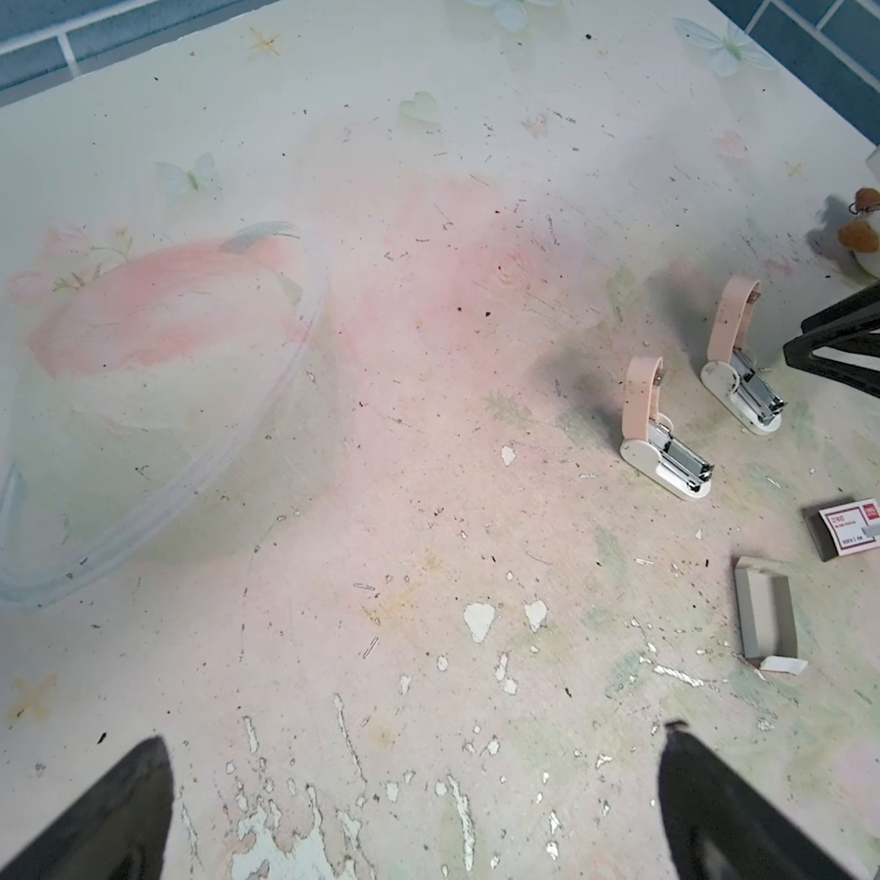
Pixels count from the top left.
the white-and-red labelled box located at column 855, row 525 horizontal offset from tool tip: 30.7 centimeters to the right
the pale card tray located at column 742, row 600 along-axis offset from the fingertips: 19.8 centimeters
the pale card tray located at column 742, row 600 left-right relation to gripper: right
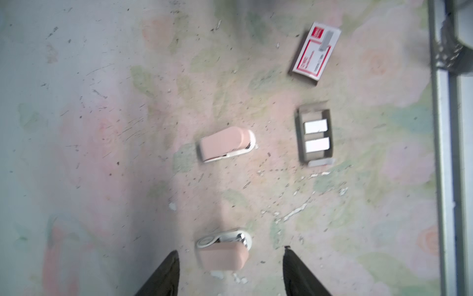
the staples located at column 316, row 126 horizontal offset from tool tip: 10.0 centimeters to the right
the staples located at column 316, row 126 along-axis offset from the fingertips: 12.2 centimeters
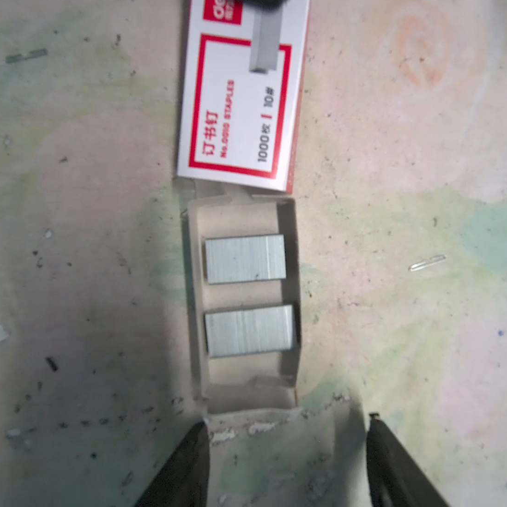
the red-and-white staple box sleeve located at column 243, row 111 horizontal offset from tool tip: 1.0 centimeters to the left
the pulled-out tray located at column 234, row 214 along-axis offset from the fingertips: 3.0 centimeters
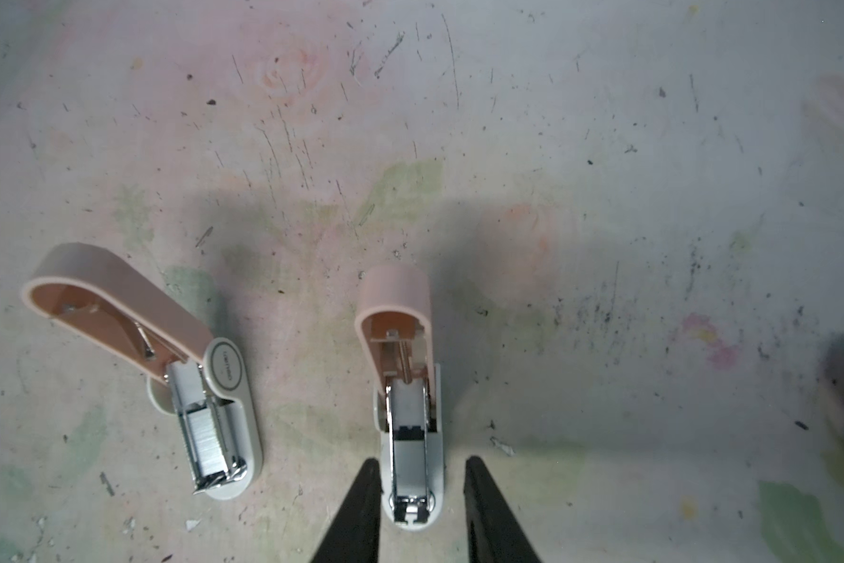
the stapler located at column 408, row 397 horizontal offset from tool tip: 0.2 centimeters to the left
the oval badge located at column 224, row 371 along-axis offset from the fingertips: 5.1 centimeters
